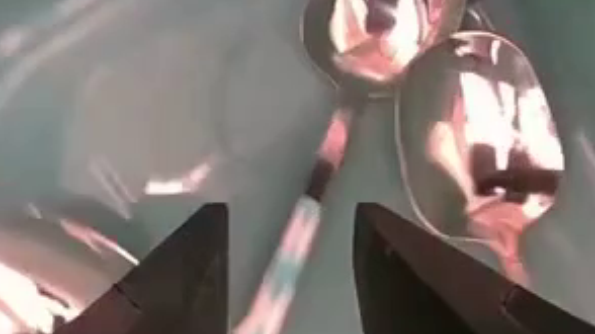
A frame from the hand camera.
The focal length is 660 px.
What's the range from the camera to point (345, 112) in cm? Digits only.
16.9
I want to know how far point (345, 13) is from the camera. Give it in cm. Digits only.
15.0
Roughly how far is point (345, 13) from point (249, 43) in the actual scene in cm? Digits only.
3.3
Please compute the straight-line distance between point (5, 189) and point (260, 326). Give it in cm. Digits only.
7.9
Checking: how far is point (3, 102) from point (345, 112) in cm? Digits only.
9.5
